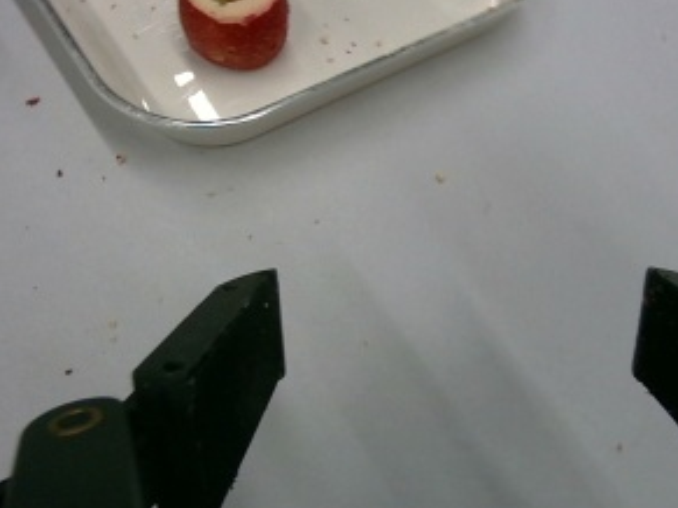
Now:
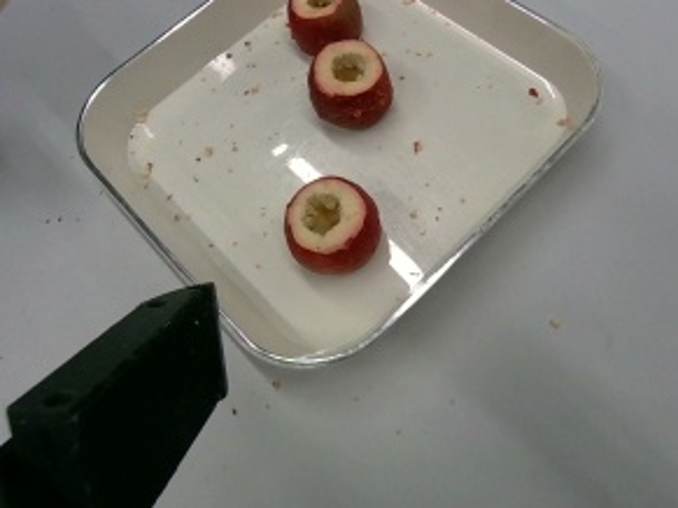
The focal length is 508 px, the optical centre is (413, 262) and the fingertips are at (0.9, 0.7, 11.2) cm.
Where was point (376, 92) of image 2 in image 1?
out of view
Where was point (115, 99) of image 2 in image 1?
out of view
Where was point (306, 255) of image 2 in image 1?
[196, 18]
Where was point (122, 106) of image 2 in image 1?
out of view
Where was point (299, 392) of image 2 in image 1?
[146, 172]
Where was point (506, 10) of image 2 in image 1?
out of view
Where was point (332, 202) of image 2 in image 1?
out of view
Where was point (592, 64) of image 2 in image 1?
out of view
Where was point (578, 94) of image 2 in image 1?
out of view
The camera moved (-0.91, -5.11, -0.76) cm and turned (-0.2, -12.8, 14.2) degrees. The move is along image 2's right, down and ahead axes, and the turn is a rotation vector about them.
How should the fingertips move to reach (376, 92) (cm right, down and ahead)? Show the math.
In image 1: out of view, so can't triangulate
Estimated depth: about 17.4 cm
Right of the camera = (x - centre x) * depth / focal length = (376 - 413) * 17.4 / 508 = -1.3 cm
Down from the camera = (y - centre y) * depth / focal length = (92 - 262) * 17.4 / 508 = -5.8 cm
Offset = (right, down, depth) - fingertips = (-1.3, -5.8, 17.4) - (0.9, 0.7, 11.2) = (-2.2, -6.5, 6.2) cm
If I closed now, would that point be between the fingertips? no
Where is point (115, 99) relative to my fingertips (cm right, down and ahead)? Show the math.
In image 1: out of view, so can't triangulate
Estimated depth: about 19.4 cm
Right of the camera = (x - centre x) * depth / focal length = (115 - 413) * 19.4 / 508 = -11.4 cm
Down from the camera = (y - centre y) * depth / focal length = (99 - 262) * 19.4 / 508 = -6.2 cm
Offset = (right, down, depth) - fingertips = (-11.4, -6.2, 19.4) - (0.9, 0.7, 11.2) = (-12.3, -6.9, 8.2) cm
If I closed now, would that point be between the fingertips? no
